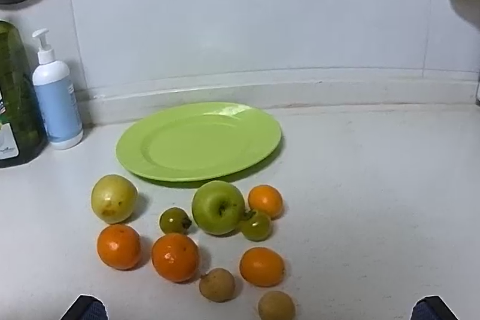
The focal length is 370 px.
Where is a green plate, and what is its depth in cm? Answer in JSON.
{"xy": [195, 142], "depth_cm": 49.7}
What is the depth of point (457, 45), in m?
0.568
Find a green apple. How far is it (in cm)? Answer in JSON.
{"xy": [218, 201], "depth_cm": 32.6}
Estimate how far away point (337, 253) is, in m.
0.323
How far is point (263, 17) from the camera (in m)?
0.524
